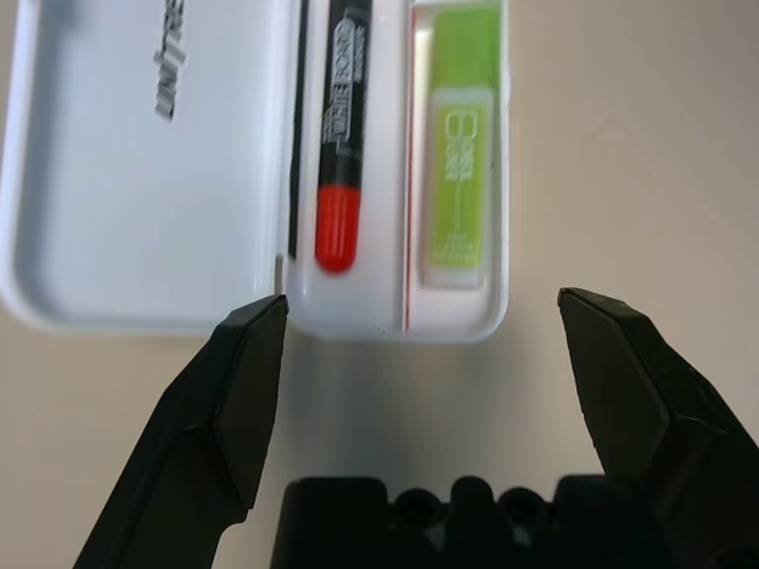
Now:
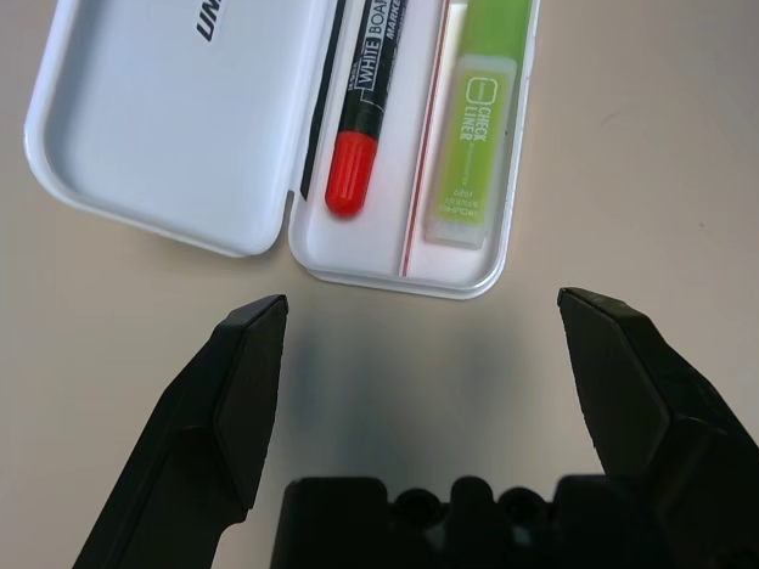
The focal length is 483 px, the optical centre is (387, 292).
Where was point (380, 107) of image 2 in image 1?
[358, 155]
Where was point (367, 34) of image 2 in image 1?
[334, 81]
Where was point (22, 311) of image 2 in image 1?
[18, 410]
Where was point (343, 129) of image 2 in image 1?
[323, 183]
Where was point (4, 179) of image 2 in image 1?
out of view
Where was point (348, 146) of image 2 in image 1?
[331, 201]
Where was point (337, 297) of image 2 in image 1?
[341, 357]
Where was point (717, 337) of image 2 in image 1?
[732, 351]
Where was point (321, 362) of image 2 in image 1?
[334, 427]
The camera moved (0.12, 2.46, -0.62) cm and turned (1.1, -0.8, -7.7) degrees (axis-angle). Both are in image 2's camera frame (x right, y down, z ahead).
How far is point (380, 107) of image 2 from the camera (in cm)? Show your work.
Same point in image 1: (358, 155)
Lens distortion: small
With the camera's turn undone = (358, 155) rotated by (-1.1, 0.8, 7.7) degrees = (383, 163)
Disparity in y = 163 - 107 = 56 px
Pixels from centre = 163 - 292 = -129 px
Depth = (focal length * move down - pixels from centre * move ahead) / disparity = (483 * 2.46 - (-129) * (-0.62)) / 56 = (1188.18 - 79.98) / 56 = 1108.2 / 56 = 19.8 cm
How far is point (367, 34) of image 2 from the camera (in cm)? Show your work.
Same point in image 1: (334, 81)
Lens distortion: small
With the camera's turn undone = (334, 81) rotated by (-1.1, 0.8, 7.7) degrees = (369, 87)
Disparity in y = 87 - 34 = 53 px
Pixels from centre = 87 - 292 = -205 px
Depth = (focal length * move down - pixels from centre * move ahead) / disparity = (483 * 2.46 - (-205) * (-0.62)) / 53 = (1188.18 - 127.1) / 53 = 1061.08 / 53 = 20.0 cm
